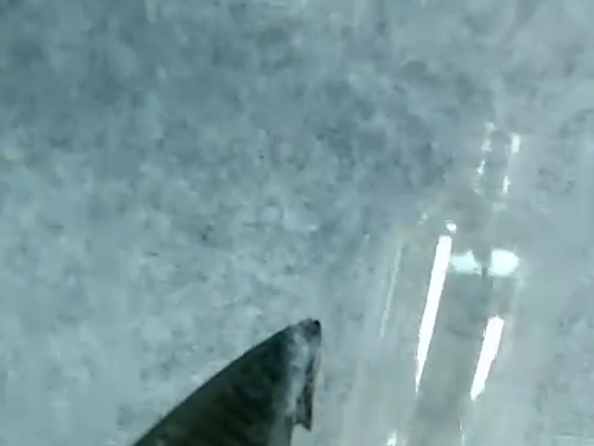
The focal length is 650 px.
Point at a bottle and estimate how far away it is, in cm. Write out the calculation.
Pixel: (437, 404)
Edge pixels: (367, 334), (538, 373)
Size in pixels = sqrt((538 - 367)^2 + (373 - 334)^2) = 175 px
Physical size ≈ 4.8 cm
Distance from the camera = focal length * physical size / size in pixels = 650 * 4.8 / 175 = 17.8 cm
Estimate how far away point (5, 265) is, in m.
0.162
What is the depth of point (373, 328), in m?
0.171
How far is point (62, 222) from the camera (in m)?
0.159
